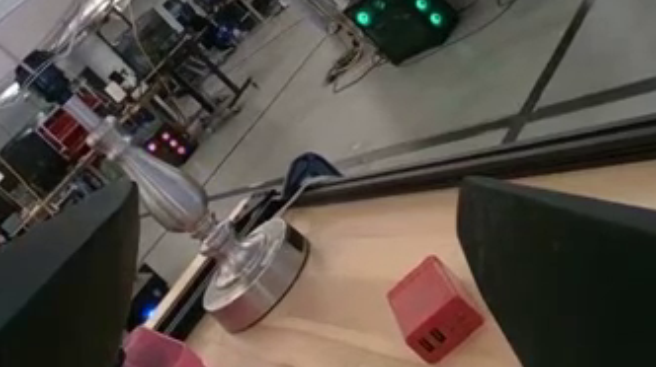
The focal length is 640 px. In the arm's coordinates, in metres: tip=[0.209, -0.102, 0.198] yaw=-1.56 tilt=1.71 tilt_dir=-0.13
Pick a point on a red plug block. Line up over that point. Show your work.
Red plug block: at (439, 318)
Going straight down, the gripper lands: below the picture
Offset right in the picture ≈ -0.039 m
Offset up in the picture ≈ 0.261 m
Picture right, in the arm's axes = (cos(yaw), sin(yaw)) = (cos(-1.56), sin(-1.56)) = (0.011, -1.000)
Picture up, in the arm's axes = (-sin(yaw), cos(yaw)) = (1.000, 0.011)
Move = offset right × picture right + offset up × picture up = -0.039 × (0.011, -1.000) + 0.261 × (1.000, 0.011) = (0.261, 0.042) m
Target = tip + move = (0.209, -0.102) + (0.261, 0.042) = (0.470, -0.060) m
Length of the move = √(0.261² + 0.042²) = 0.264 m
Lined up before moving (within 0.02 m)? 0.264 ≥ 0.02, so no
